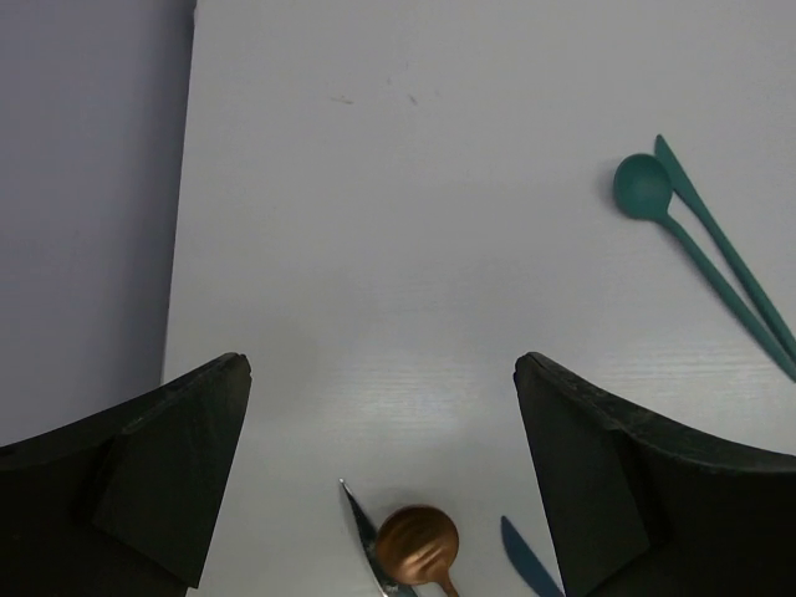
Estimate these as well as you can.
State whether the copper spoon at (418, 544) appears left or right of the gripper.
=> right
If we only count the gripper's forward direction, how far is the teal spoon at (643, 187) from the fingertips in m?
=> 0.186 m
the depth at the copper spoon at (418, 544) in m?
=> 0.274 m
so is the teal spoon at (643, 187) left of the tool tip or what
=> no
